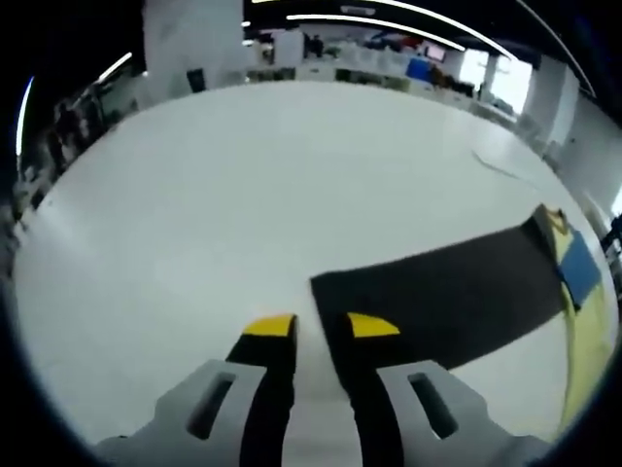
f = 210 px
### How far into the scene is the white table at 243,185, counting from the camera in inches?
roughly 8.2 inches

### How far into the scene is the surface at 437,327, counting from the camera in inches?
roughly 4.4 inches

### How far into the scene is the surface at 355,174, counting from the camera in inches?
roughly 8.9 inches

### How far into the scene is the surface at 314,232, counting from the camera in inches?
roughly 6.6 inches

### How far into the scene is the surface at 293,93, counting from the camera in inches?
roughly 20.4 inches

